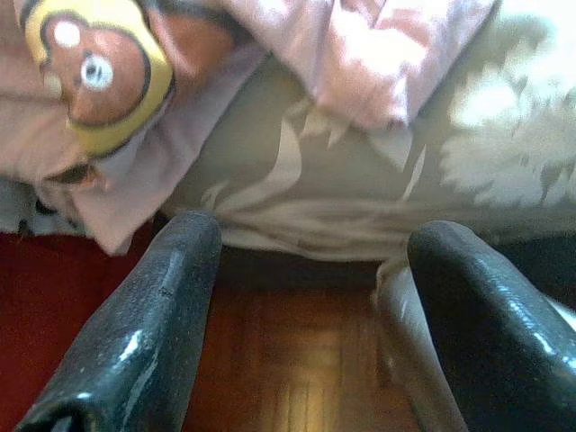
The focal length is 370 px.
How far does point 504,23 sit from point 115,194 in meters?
0.240

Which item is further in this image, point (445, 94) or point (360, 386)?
point (360, 386)

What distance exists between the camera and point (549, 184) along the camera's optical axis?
0.198 m

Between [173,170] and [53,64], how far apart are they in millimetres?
91

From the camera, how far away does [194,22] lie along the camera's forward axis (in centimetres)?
17.1

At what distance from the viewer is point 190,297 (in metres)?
0.070

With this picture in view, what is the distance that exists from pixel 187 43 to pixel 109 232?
128 mm

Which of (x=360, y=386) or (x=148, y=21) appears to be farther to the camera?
(x=360, y=386)

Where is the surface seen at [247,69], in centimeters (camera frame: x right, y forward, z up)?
(-2.2, 20.6, 8.5)

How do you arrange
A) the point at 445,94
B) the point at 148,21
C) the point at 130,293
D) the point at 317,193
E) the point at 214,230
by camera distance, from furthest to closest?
1. the point at 317,193
2. the point at 445,94
3. the point at 148,21
4. the point at 214,230
5. the point at 130,293

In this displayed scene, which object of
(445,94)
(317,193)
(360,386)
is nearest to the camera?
(445,94)

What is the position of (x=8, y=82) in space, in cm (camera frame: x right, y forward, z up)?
(-14.7, 18.9, 7.1)

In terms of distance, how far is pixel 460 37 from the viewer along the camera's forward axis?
17.8cm

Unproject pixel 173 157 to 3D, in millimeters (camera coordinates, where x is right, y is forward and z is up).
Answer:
(-71, 228, 37)

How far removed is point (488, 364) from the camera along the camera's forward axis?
0.066 m

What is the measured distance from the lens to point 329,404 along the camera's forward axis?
52.6 centimetres

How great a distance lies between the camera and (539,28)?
18.3cm

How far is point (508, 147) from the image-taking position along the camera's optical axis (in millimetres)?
194

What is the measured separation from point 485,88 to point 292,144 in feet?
0.367

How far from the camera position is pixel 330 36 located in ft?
0.584

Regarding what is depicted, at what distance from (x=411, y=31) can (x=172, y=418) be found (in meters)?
0.187

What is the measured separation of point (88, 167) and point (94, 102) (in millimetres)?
49

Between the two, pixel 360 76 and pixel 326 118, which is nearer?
pixel 360 76
